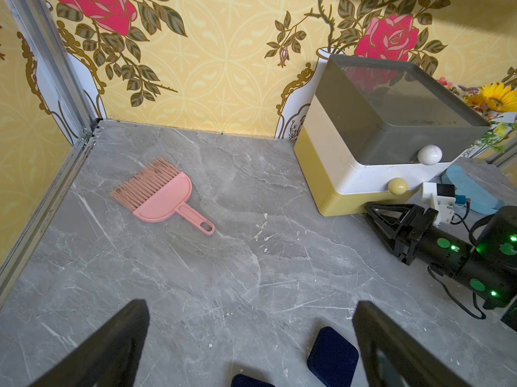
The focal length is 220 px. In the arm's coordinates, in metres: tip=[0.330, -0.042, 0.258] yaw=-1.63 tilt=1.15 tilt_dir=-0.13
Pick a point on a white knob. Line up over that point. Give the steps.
White knob: at (431, 153)
Spot straight below the gripper: (217, 356)
Gap right in the picture ≈ 0.275 m
Gap up in the picture ≈ 0.212 m
Picture right, in the arm's axes = (cos(yaw), sin(yaw)) = (cos(-1.63), sin(-1.63)) = (-0.059, -0.998)
Picture up, in the arm's axes = (-sin(yaw), cos(yaw)) = (0.998, -0.059)
Move = gap right * picture right + gap up * picture up = 0.275 * (-0.059, -0.998) + 0.212 * (0.998, -0.059) = (0.195, -0.287) m
Target = tip + move = (0.330, -0.042) + (0.195, -0.287) = (0.525, -0.329) m
Length of the move = sqrt(0.195^2 + (-0.287)^2) = 0.347 m
Lined up before the move (within 0.02 m)? 0.347 >= 0.02, so no
